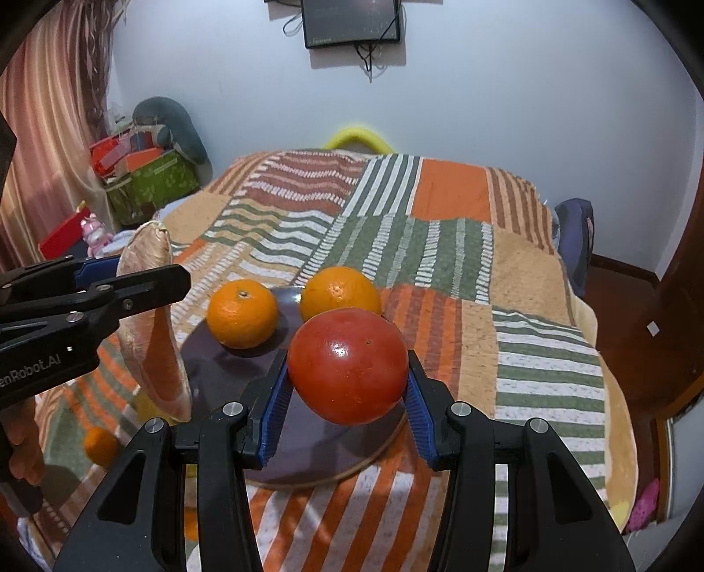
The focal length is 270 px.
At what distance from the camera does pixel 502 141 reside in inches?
35.64

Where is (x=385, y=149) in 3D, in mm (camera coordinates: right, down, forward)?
(184, -631, 1087)

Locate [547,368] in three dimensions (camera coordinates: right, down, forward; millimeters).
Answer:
(178, 67, 182)

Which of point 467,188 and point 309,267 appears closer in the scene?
point 309,267

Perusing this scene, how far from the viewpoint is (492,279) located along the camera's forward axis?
276mm

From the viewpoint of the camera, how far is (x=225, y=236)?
365 mm

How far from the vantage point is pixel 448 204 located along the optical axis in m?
0.35

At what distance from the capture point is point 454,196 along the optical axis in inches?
14.19

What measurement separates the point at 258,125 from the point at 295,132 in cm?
21.2

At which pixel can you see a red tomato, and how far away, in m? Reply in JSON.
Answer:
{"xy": [348, 369], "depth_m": 0.086}

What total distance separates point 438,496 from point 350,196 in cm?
41.1

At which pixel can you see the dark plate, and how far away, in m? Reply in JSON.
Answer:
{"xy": [229, 374], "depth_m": 0.205}

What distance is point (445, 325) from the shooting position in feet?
0.79

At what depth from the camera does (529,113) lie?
0.77 meters

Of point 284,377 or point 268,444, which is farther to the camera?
point 284,377

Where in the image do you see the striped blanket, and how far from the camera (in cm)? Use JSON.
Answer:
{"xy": [440, 246], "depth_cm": 30.1}

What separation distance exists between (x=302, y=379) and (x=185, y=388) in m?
0.08

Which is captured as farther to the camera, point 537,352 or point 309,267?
point 309,267

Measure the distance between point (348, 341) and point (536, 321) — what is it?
0.24 meters

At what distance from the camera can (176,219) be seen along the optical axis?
395mm
